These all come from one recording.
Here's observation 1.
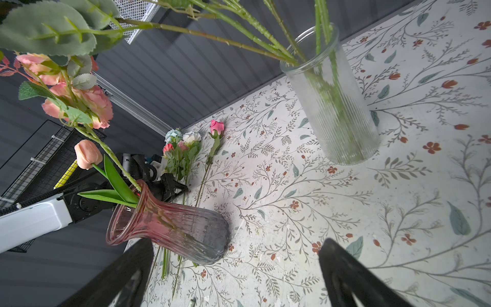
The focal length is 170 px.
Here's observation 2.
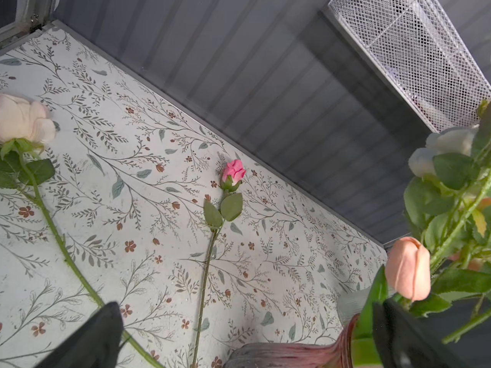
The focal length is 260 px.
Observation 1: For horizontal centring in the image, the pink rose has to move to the right.
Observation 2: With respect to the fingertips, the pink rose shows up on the right side of the frame.
